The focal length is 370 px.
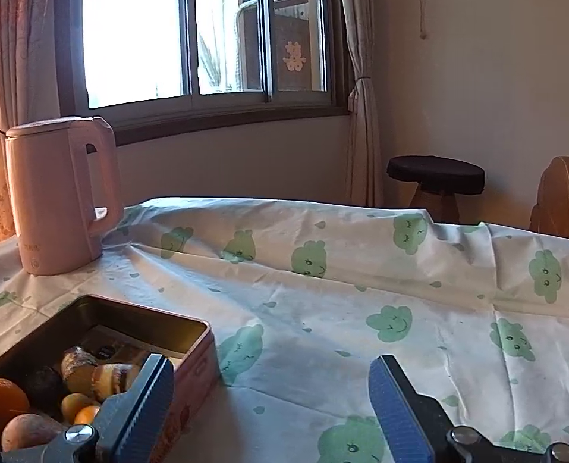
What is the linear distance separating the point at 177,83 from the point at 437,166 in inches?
57.49

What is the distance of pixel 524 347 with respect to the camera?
27.5 cm

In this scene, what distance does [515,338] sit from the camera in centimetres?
28.8

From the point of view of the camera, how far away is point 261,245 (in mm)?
451

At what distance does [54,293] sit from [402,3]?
266.2 cm

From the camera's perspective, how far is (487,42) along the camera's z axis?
73.49 inches

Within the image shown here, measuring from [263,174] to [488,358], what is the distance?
1.63 meters

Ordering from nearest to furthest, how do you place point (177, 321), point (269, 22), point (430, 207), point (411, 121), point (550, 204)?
1. point (177, 321)
2. point (550, 204)
3. point (269, 22)
4. point (430, 207)
5. point (411, 121)

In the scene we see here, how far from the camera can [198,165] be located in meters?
1.51

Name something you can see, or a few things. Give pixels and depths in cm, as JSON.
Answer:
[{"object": "tablecloth", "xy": [383, 284], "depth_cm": 39.0}]

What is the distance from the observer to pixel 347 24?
79.96 inches

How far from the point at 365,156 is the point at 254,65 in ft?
3.08

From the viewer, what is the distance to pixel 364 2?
1985 mm

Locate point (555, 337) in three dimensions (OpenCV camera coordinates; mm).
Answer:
(276, 99, 283)

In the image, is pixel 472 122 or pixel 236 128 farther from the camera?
pixel 472 122

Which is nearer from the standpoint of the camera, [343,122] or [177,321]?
[177,321]

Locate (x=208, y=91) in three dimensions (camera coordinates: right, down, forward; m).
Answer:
(-0.347, -0.659, 1.593)

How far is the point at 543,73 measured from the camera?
169.8 cm
